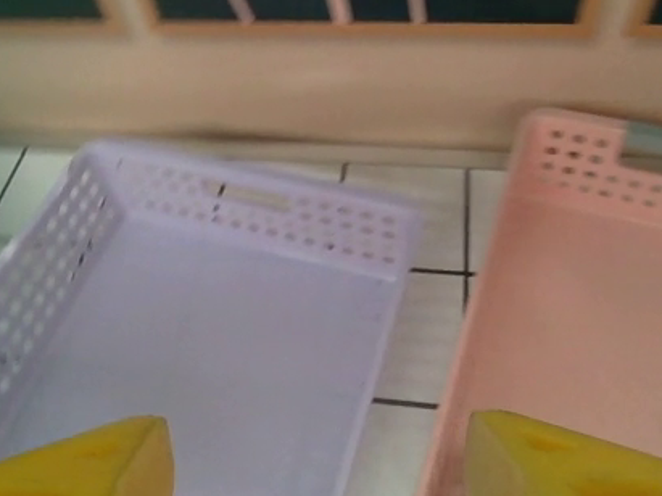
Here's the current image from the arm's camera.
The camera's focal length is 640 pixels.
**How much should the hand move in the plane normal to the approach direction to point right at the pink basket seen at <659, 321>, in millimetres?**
right 232 millimetres; down 178 millimetres

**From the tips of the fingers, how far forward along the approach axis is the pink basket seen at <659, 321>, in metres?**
0.27 metres

